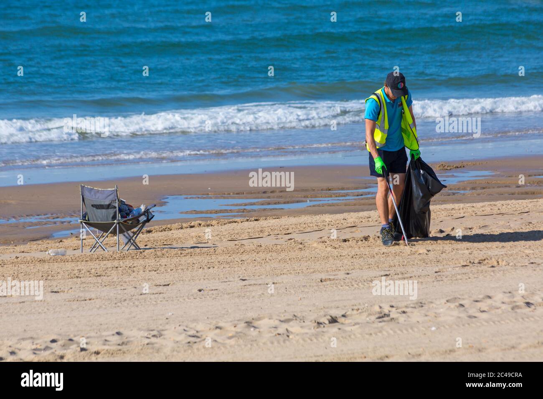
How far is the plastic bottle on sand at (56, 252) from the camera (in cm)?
1263.3
